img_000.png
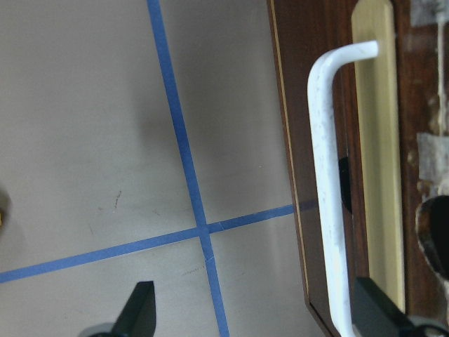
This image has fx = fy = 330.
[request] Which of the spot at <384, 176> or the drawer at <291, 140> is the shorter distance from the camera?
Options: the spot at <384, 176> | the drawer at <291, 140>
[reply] the spot at <384, 176>
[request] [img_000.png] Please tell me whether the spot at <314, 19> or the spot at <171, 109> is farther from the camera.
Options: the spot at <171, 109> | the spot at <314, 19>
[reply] the spot at <171, 109>
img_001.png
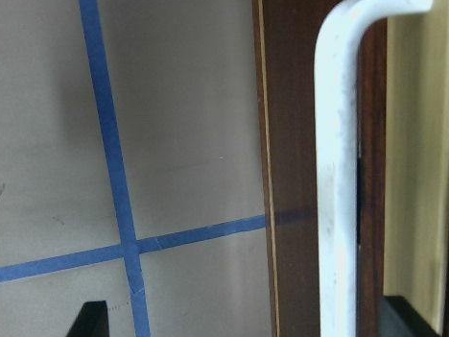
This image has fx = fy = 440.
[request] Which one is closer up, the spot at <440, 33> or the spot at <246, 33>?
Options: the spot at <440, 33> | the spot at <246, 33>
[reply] the spot at <440, 33>
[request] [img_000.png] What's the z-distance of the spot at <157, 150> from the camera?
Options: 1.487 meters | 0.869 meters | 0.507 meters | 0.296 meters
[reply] 0.296 meters
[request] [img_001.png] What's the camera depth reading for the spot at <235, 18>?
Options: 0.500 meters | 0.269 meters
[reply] 0.269 meters
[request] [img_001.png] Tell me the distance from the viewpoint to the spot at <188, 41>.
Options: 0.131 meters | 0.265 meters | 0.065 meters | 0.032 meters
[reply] 0.265 meters
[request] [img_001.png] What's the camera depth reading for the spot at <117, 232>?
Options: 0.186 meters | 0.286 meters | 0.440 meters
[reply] 0.286 meters
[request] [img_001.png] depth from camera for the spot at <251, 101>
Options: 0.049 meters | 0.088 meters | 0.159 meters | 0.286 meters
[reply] 0.286 meters
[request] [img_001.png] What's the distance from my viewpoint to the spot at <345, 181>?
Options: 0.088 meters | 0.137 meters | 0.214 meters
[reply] 0.137 meters
